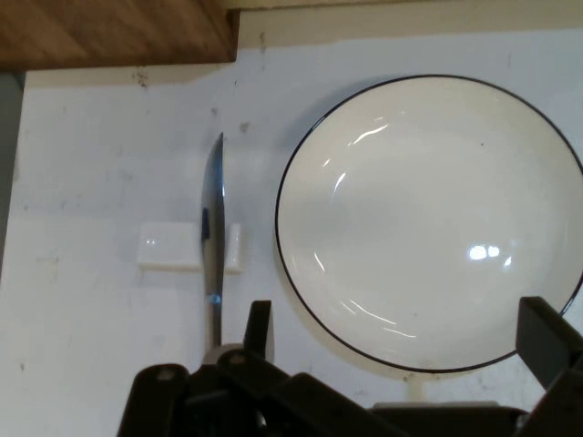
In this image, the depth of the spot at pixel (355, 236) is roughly 35.9 cm.
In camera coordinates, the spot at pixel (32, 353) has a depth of 38.6 cm.
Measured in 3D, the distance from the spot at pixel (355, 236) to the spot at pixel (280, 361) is 9.4 cm.
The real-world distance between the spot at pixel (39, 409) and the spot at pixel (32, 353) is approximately 3.8 cm.
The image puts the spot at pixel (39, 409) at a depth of 37.5 cm.
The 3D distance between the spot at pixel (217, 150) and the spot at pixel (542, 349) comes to 28.8 cm.
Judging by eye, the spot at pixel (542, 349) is 14.9 cm from the camera.
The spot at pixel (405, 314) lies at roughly 34.1 cm from the camera.
